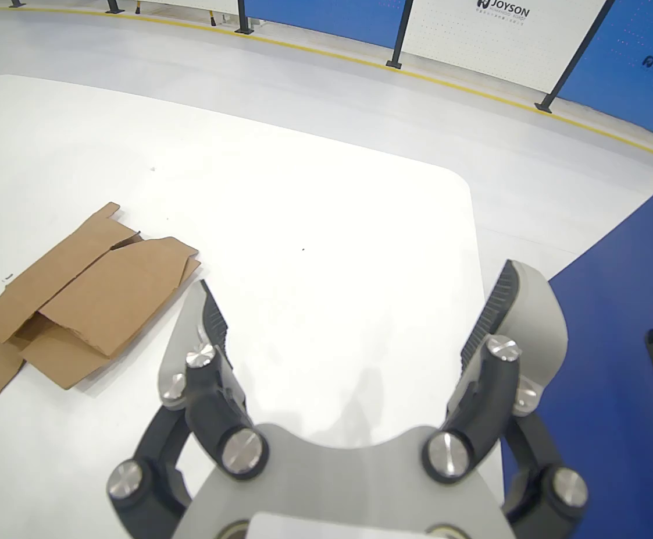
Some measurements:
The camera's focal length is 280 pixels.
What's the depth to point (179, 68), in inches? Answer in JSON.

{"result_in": 80.1}

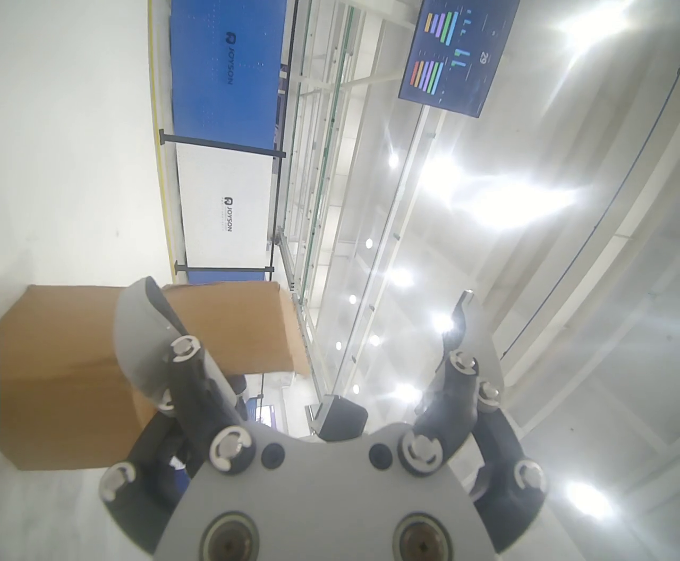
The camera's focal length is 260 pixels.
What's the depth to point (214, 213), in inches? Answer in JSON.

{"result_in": 111.4}

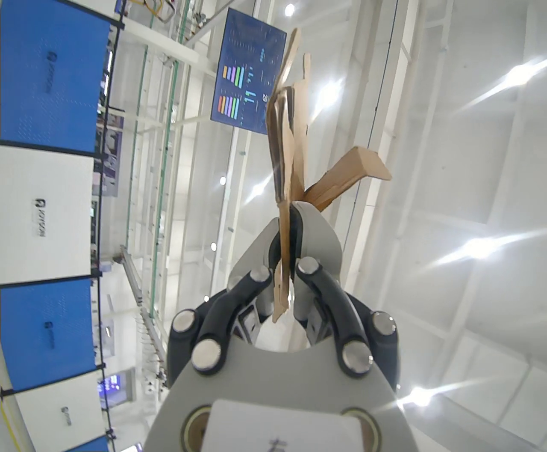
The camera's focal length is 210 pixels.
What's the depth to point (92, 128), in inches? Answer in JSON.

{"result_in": 82.7}

